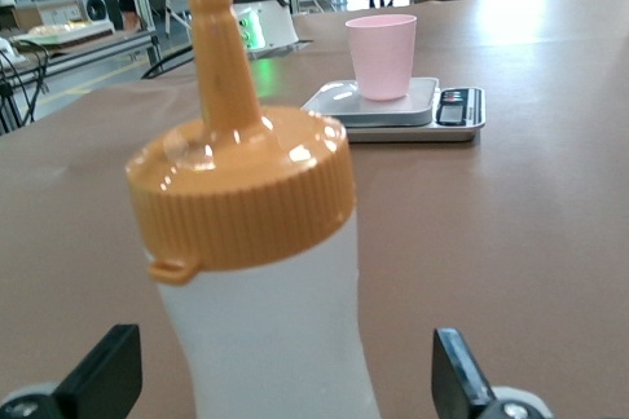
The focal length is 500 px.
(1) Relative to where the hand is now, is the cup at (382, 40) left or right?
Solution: right
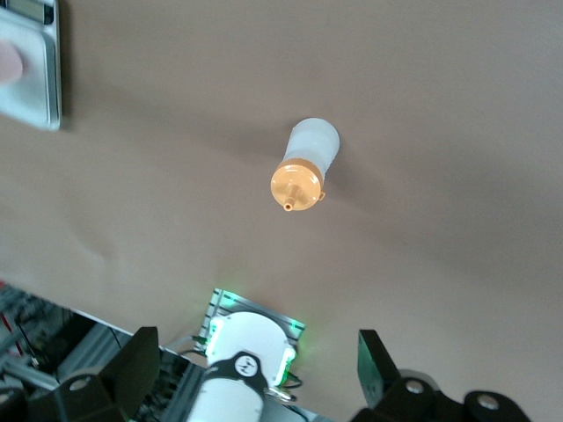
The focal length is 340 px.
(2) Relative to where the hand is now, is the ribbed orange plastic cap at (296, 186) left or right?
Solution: right
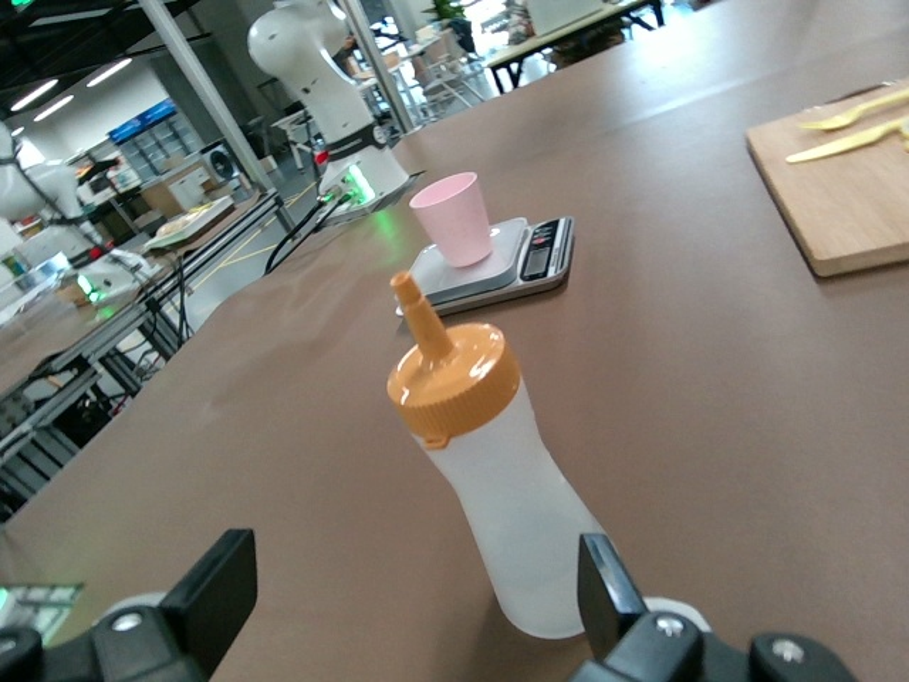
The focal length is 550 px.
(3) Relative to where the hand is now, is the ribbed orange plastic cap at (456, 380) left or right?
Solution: right
